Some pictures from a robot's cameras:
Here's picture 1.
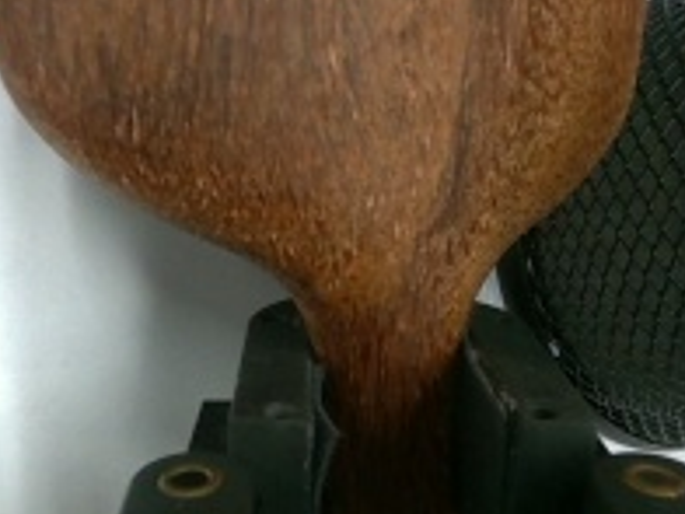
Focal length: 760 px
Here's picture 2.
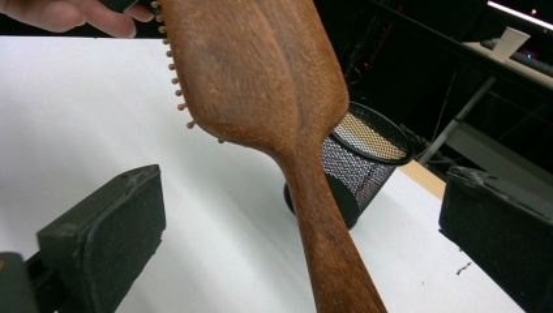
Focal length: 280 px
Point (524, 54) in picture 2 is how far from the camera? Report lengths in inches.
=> 48.5
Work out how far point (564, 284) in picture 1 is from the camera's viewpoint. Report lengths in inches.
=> 4.8
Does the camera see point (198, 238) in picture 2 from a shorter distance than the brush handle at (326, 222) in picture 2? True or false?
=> false
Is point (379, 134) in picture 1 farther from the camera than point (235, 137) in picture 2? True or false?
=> false
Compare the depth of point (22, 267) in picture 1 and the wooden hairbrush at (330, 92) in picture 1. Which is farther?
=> point (22, 267) in picture 1
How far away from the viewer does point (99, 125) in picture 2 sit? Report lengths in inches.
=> 11.1
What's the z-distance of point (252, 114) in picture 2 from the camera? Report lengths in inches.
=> 4.4
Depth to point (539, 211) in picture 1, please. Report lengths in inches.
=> 3.1
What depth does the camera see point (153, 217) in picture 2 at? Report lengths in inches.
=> 3.0
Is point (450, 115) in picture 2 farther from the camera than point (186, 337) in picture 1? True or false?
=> true
